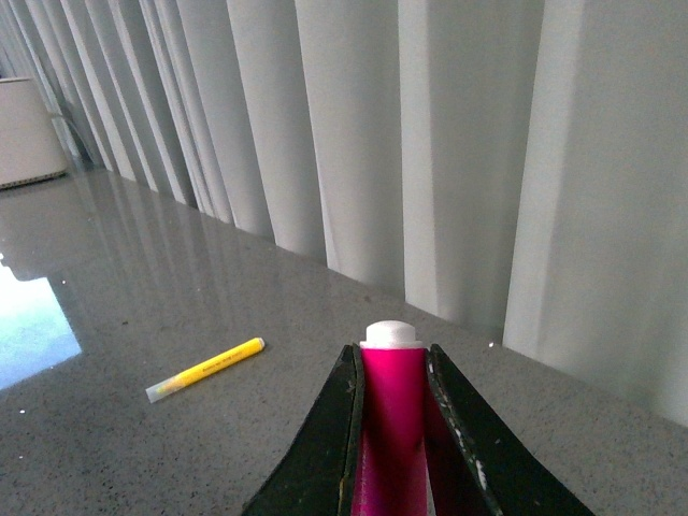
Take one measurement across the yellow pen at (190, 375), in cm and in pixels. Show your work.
True span ≈ 13.5 cm
Edge pixels: (148, 396), (264, 341)
Span in pixels = √((264 − 148)² + (396 − 341)²) = 128 px
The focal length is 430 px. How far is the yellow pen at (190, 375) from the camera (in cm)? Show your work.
Distance = focal length × true span ÷ span in pixels = 430 × 13.5 ÷ 128 = 45.4 cm
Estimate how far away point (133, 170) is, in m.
1.216
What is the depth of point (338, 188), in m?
0.566
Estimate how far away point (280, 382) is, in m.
0.458
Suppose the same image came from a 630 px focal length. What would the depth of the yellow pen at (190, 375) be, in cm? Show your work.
Distance = focal length × true span ÷ span in pixels = 630 × 13.5 ÷ 128 = 66.4 cm
